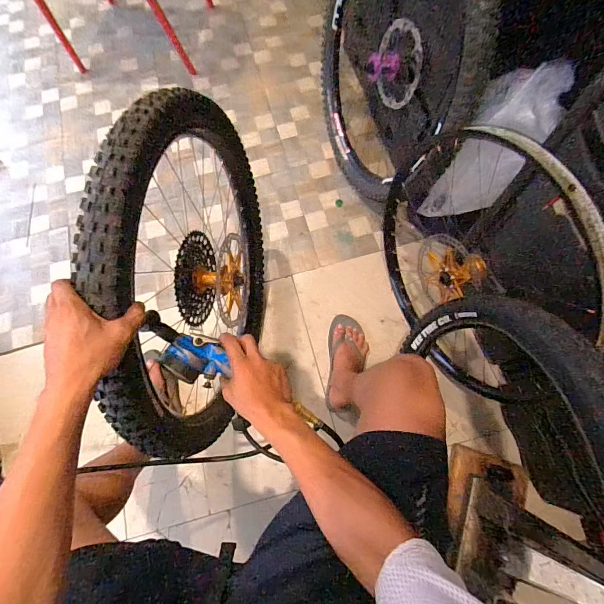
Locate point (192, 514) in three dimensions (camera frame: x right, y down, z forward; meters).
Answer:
(-0.284, 0.552, 0.911)

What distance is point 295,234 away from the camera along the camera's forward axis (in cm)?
117.4

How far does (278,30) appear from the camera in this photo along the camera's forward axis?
1.460 meters

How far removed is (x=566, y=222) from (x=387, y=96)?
0.690m

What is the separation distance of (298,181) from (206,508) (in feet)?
3.393

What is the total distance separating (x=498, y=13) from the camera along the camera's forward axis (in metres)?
0.624

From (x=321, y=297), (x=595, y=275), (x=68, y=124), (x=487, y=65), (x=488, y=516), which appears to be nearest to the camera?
(x=595, y=275)

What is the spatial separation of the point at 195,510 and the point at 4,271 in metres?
1.029

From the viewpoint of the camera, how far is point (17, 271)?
3.999 ft

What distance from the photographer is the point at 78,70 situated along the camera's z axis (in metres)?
1.467

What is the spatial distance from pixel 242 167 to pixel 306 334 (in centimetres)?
49.9

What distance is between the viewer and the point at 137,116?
0.471 m

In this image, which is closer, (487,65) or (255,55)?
(487,65)

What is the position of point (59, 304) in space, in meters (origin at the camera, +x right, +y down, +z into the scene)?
(-0.274, 0.003, 0.398)

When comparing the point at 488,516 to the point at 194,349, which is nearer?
the point at 194,349

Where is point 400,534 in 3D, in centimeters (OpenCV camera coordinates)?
(10.8, 25.4, 38.4)

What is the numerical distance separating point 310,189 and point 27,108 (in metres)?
1.211

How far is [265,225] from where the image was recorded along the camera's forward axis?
117.6 centimetres

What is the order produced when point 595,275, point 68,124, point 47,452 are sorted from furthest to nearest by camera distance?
1. point 68,124
2. point 595,275
3. point 47,452

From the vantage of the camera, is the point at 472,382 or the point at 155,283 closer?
the point at 472,382

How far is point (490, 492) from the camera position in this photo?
32.65 inches

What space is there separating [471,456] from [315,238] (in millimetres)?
766

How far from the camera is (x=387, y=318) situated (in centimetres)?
107.6
